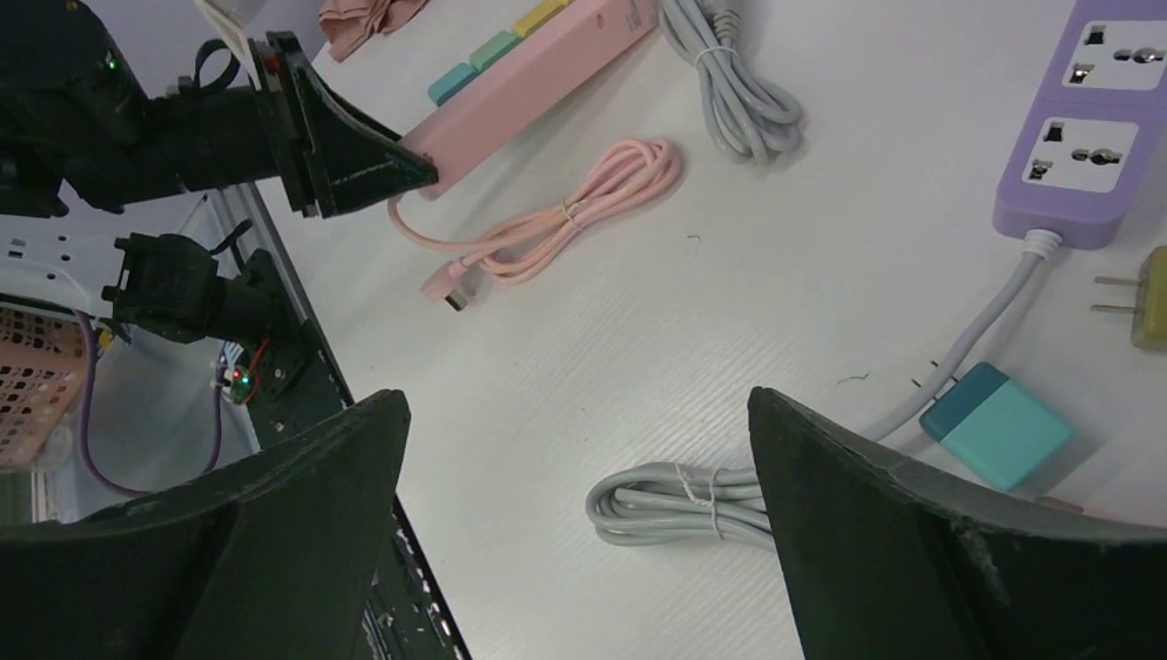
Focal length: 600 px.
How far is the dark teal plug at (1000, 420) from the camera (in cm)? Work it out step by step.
True size ≈ 4.1 cm
Edge pixels: (965, 464), (1025, 390)
Size in the image = √((1025 − 965)² + (464 − 390)²) = 95 px
Depth = focal length × true size ÷ size in the image = 600 × 4.1 ÷ 95 = 25.9 cm
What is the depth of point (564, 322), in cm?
43.3
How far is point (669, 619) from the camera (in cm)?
33.9
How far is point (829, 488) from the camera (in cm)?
10.0
